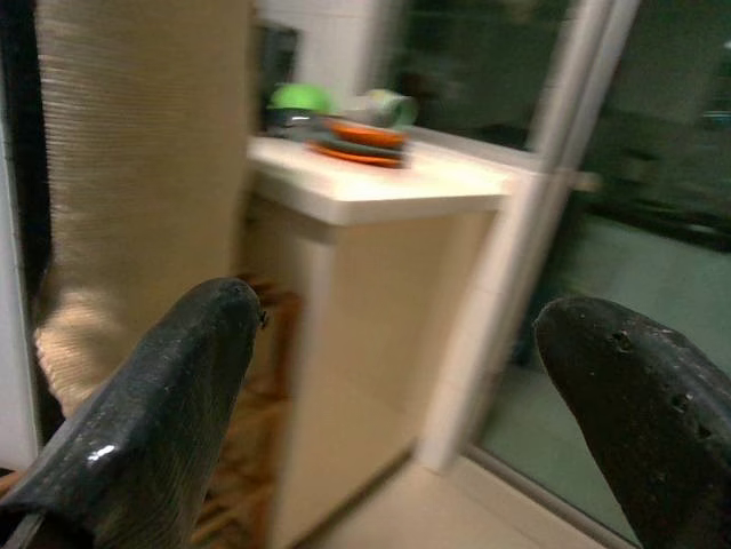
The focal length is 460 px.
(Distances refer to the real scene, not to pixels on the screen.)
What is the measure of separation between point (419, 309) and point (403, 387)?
7.92 inches

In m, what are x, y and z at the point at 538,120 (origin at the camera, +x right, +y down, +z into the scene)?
(0.370, -0.314, 0.970)

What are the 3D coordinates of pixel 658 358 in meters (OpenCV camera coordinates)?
(0.044, 0.013, 0.068)

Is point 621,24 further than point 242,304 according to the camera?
Yes

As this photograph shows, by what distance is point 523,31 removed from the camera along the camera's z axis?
954mm

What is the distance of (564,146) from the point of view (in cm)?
98.1

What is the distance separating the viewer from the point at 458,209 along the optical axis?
855 millimetres

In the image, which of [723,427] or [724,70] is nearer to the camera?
[723,427]

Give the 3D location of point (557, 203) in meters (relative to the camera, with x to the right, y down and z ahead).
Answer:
(0.432, -0.148, 1.022)

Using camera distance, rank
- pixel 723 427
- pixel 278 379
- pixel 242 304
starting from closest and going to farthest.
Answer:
pixel 723 427 < pixel 242 304 < pixel 278 379

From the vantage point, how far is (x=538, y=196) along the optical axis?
0.98 metres

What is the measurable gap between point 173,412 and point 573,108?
1070 mm

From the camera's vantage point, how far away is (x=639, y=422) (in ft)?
0.23

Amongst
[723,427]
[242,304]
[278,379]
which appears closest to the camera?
[723,427]

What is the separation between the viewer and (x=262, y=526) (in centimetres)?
86.6

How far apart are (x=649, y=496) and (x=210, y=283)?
0.270ft

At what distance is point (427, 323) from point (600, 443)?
942mm

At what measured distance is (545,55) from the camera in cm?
94.3

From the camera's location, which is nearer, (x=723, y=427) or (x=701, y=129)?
(x=723, y=427)

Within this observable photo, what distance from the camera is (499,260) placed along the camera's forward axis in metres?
1.03

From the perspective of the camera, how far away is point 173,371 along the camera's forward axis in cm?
6.5
